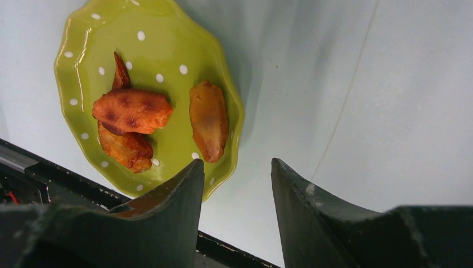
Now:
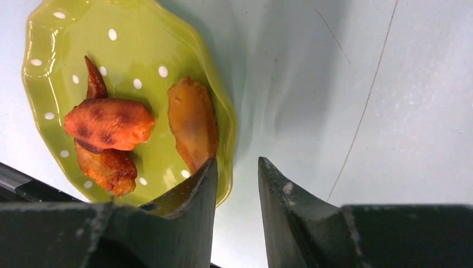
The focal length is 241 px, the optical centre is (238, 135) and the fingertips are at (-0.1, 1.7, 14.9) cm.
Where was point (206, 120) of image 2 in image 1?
[220, 116]
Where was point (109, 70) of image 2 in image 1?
[134, 65]
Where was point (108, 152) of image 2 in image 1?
[129, 135]
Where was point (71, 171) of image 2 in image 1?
[90, 151]
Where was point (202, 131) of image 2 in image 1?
[217, 124]
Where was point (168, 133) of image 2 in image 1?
[186, 123]
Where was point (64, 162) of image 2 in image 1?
[84, 143]
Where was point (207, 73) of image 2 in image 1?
[224, 77]
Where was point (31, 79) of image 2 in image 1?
[61, 69]
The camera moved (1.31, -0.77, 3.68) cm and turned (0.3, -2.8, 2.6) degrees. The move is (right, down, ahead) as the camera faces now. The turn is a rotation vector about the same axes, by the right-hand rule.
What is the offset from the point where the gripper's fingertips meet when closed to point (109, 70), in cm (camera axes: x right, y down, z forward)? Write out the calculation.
Match in image 1: (134, 65)
Lens distortion: small
Without the rotation = (134, 65) rotated by (-0.3, 2.8, -2.6) degrees = (145, 72)
Disparity in x = 145 - 109 = 36 px
Pixels from centre = 145 - 238 = -93 px
Depth = (focal length * move right - pixels from centre * move ahead) / disparity = (241 * 1.31 - (-93) * 3.68) / 36 = (315.71 - (-342.24)) / 36 = 657.95 / 36 = 18.3 cm
Right of the camera = (x - centre x) * depth / focal length = (109 - 238) * 18.3 / 241 = -9.8 cm
Down from the camera = (y - centre y) * depth / focal length = (70 - 135) * 18.3 / 241 = -4.9 cm
Offset = (right, down, depth) - fingertips = (-9.8, -4.9, 18.3) - (-0.1, 1.7, 14.9) = (-9.7, -6.6, 3.4) cm
Would closing now pinch that exact spot? no
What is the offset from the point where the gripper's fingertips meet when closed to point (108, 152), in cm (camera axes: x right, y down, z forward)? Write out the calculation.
Match in image 1: (129, 135)
Lens distortion: small
Without the rotation = (129, 135) rotated by (-0.3, 2.8, -2.6) degrees = (143, 141)
Disparity in x = 143 - 108 = 35 px
Pixels from centre = 143 - 238 = -95 px
Depth = (focal length * move right - pixels from centre * move ahead) / disparity = (241 * 1.31 - (-95) * 3.68) / 35 = (315.71 - (-349.6)) / 35 = 665.31 / 35 = 19.0 cm
Right of the camera ≈ -10.4 cm
Down from the camera ≈ 1.4 cm
Offset = (right, down, depth) - fingertips = (-10.4, 1.4, 19.0) - (-0.1, 1.7, 14.9) = (-10.3, -0.3, 4.1) cm
Would closing now pinch that exact spot? no
